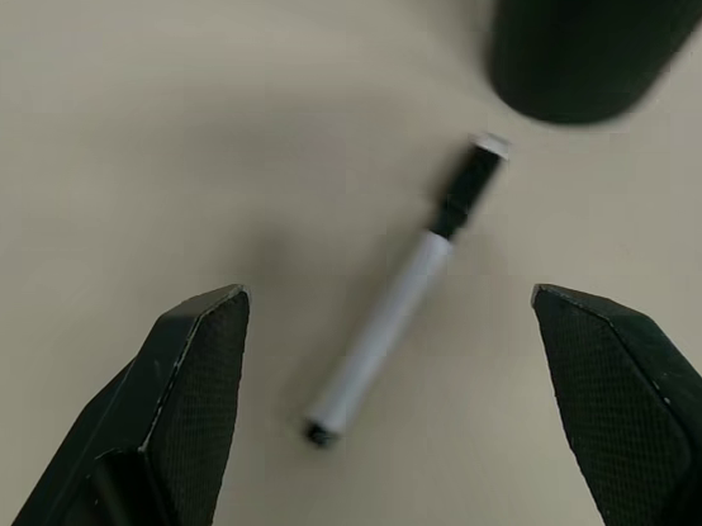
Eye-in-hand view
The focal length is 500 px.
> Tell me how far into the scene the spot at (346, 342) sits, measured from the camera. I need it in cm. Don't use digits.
fifteen centimetres
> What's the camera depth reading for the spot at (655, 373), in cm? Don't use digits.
seven centimetres
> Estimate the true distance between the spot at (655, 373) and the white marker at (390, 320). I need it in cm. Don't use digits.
eight centimetres
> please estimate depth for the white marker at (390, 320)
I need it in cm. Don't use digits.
fourteen centimetres
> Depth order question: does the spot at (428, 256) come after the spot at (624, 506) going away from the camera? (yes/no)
yes
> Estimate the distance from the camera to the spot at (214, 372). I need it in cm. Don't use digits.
eight centimetres
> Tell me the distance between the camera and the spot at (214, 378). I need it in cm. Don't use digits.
eight centimetres
